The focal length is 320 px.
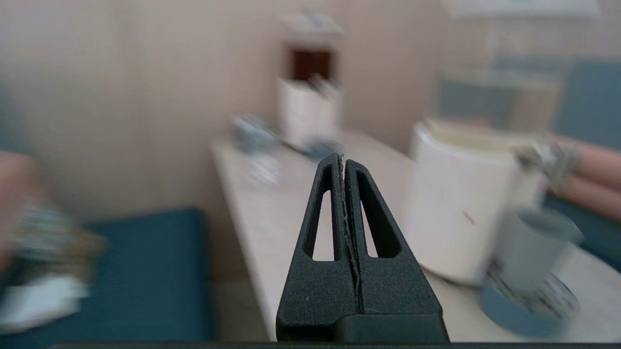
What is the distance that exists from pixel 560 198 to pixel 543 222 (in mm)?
1070

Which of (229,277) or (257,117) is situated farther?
(229,277)

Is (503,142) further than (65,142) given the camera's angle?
No

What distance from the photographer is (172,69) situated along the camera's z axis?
1.18 m

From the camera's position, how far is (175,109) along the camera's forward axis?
122.9cm

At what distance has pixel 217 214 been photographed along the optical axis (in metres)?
1.46

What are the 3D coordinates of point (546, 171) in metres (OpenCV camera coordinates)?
(0.333, -0.008, 0.441)

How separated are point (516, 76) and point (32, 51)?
52.63 inches

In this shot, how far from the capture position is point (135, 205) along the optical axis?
1305 mm

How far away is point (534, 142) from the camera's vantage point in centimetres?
45.5

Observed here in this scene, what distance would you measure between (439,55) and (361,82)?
459 millimetres

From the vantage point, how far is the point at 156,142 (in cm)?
124.8

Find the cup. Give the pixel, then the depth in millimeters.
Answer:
[528, 252], 442 millimeters

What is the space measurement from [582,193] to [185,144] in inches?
60.68

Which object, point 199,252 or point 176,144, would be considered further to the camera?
point 176,144

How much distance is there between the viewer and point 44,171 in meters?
1.14

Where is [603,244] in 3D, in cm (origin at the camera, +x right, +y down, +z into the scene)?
(109.0, 25.1, 115.9)

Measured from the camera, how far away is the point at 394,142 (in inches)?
66.33
